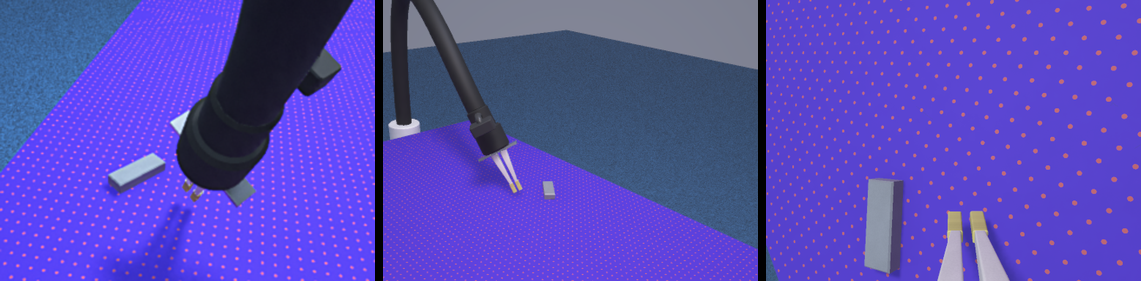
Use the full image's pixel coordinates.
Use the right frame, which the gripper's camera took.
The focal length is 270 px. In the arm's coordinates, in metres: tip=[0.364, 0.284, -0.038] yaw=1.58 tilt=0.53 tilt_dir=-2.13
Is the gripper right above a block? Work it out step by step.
Block: at (884, 224)
Spot straight below the gripper: (975, 211)
Error right in the image ≈ -0.066 m
Error up in the image ≈ -0.012 m
Image right, in the arm's axes = (cos(yaw), sin(yaw)) = (cos(1.58), sin(1.58)) = (-0.009, 1.000)
Image up, in the arm's axes = (-sin(yaw), cos(yaw)) = (-1.000, -0.009)
Move = error right * image right + error up * image up = -0.066 * (-0.009, 1.000) + (-0.012) * (-1.000, -0.009) = (0.013, -0.066) m
New position = tip + move = (0.364, 0.284) + (0.013, -0.066) = (0.377, 0.218) m
Distance to move = sqrt(0.013^2 + (-0.066)^2) = 0.067 m
Lined up (within 0.02 m)? 0.067 >= 0.02, so no
